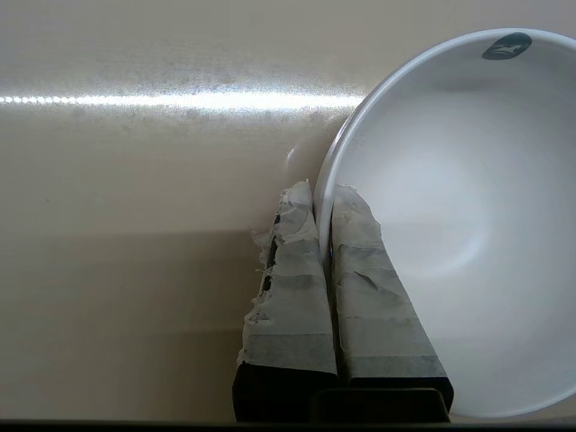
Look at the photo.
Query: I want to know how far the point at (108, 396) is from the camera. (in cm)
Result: about 16.4 cm
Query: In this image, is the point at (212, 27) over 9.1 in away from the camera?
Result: nope
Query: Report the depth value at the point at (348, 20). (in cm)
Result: about 17.9 cm
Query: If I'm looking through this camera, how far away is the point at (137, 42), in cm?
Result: about 16.0 cm
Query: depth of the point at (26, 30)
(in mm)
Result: about 156 mm
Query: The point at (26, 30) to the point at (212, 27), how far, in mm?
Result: about 73 mm
